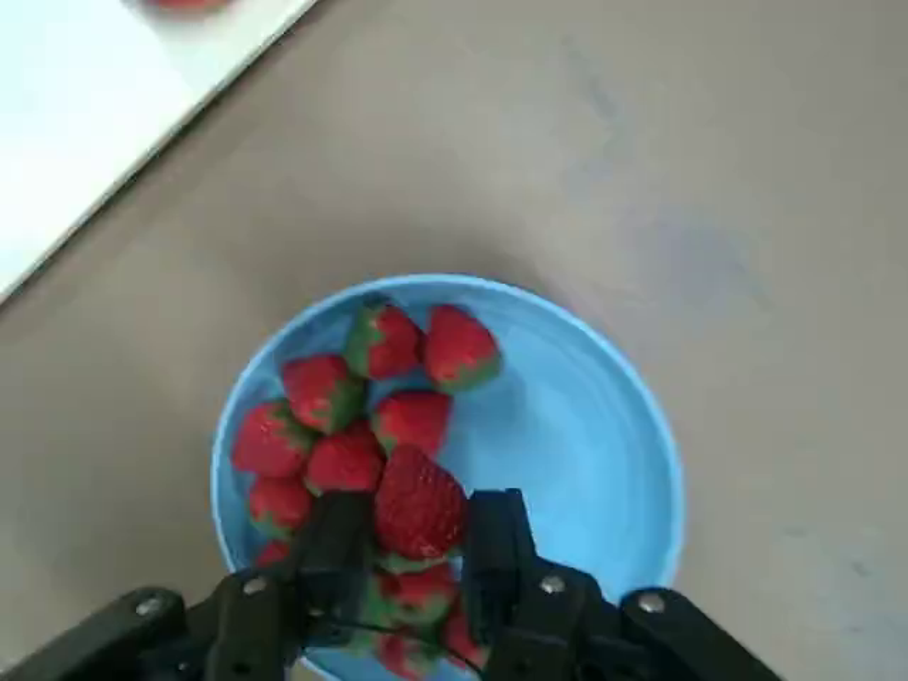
| the strawberry located at <461, 348> width estimate | 28 mm |
